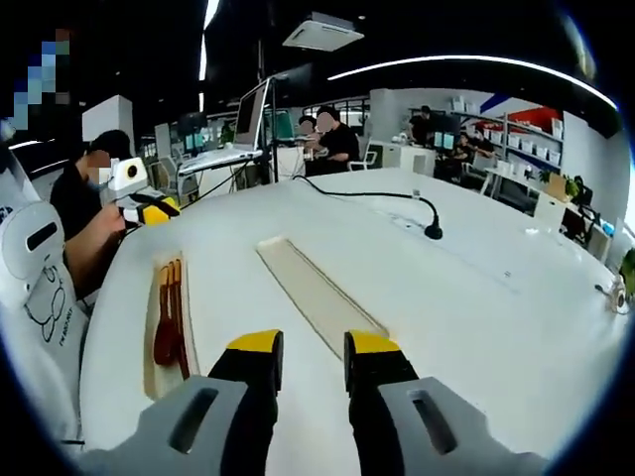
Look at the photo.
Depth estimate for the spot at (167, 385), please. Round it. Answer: 12 cm
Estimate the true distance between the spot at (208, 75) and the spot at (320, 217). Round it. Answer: 500 cm
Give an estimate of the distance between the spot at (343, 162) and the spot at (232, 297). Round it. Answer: 215 cm
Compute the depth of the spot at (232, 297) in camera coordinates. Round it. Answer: 23 cm
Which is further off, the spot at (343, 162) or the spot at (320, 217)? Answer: The spot at (343, 162)
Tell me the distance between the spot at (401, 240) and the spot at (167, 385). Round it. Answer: 38 cm
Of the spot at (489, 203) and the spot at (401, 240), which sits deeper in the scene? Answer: The spot at (489, 203)
